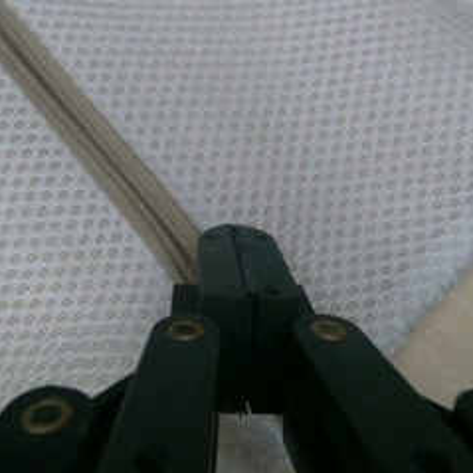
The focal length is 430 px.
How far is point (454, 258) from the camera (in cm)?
11.3
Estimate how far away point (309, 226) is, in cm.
11.2
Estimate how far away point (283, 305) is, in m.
0.074
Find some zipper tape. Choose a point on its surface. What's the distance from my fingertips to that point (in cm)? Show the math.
Where the fingertips would meet: at (229, 262), depth ~ 11.2 cm
Zipper tape: at (74, 119), depth ~ 12.6 cm
Ahead = object depth - fingertip depth = 12.6 - 11.2 = 1.4 cm
Right of the fingertips ~ -4.4 cm
Down from the fingertips ~ -4.1 cm
Distance = sqrt(ahead**2 + right**2 + down**2) = sqrt(1.4**2 + (-4.4)**2 + (-4.1)**2) = 6.2 cm
